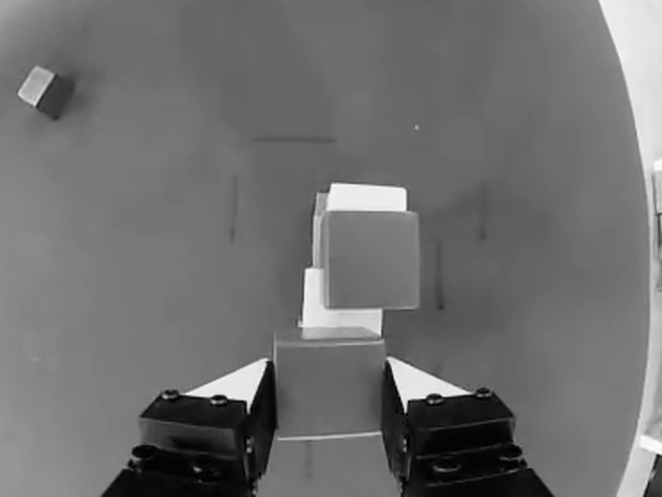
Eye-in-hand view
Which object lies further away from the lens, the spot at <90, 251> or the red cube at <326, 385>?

spot at <90, 251>

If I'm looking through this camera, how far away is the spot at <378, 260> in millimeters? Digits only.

114

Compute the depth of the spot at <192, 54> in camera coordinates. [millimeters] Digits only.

236

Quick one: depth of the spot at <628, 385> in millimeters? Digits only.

237

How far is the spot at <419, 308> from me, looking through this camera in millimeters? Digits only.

232

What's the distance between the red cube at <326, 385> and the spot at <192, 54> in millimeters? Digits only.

243

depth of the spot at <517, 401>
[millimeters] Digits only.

231

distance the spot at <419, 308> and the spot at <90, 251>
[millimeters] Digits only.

223

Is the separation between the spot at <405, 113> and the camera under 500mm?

Yep.

